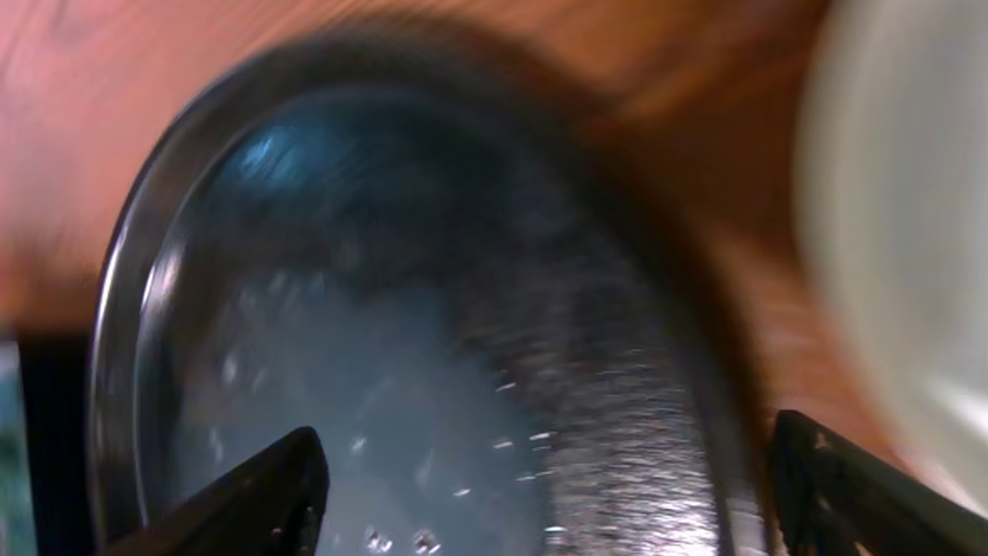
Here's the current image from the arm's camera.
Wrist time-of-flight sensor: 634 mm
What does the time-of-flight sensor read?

The time-of-flight sensor reads 634 mm.

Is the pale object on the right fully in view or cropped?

Cropped

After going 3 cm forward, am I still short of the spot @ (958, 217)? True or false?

True.

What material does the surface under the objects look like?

Wood

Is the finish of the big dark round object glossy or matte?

Glossy

